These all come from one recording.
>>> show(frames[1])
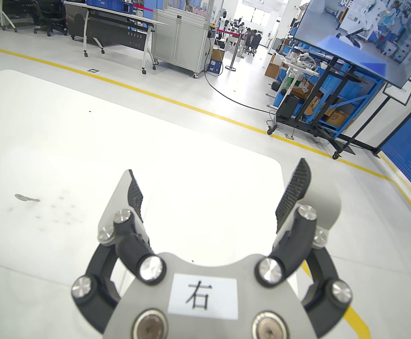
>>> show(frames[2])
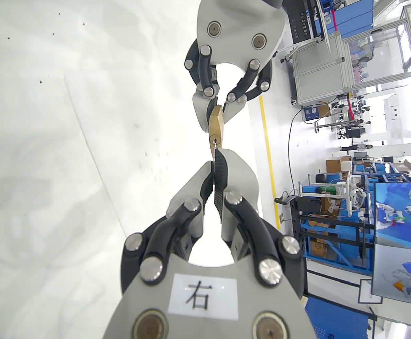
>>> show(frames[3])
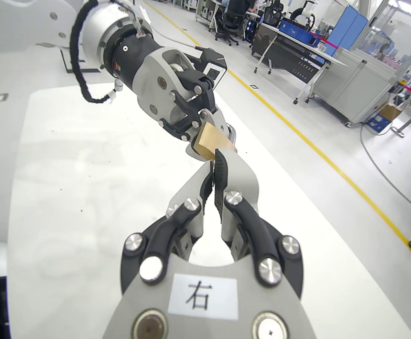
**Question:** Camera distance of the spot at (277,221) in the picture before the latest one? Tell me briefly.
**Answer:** Somewhere near 7.4 ft.

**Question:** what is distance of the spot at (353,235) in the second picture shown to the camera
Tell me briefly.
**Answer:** Somewhere near 6.9 ft.

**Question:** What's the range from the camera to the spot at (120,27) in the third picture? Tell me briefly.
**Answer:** I'd say 0.5 ft.

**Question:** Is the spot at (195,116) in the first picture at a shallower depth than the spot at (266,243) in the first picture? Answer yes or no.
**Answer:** no

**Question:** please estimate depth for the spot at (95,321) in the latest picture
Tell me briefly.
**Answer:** I'd estimate 0.7 ft.

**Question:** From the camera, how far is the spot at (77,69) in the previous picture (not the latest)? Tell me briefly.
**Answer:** Around 0.7 ft.

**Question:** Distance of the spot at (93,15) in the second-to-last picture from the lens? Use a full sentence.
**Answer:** The spot at (93,15) in the second-to-last picture sits about 0.7 ft away.

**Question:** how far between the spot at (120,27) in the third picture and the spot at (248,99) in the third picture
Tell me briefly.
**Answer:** Roughly 8.0 ft.

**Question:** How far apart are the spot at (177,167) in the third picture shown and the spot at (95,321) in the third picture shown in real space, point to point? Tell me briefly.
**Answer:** ~1.0 ft

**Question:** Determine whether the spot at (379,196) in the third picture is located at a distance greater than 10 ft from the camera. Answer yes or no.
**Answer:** no

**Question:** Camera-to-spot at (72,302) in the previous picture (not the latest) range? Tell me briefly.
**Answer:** I'd estimate 0.7 ft.

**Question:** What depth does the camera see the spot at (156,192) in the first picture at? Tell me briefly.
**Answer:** About 1.0 ft.

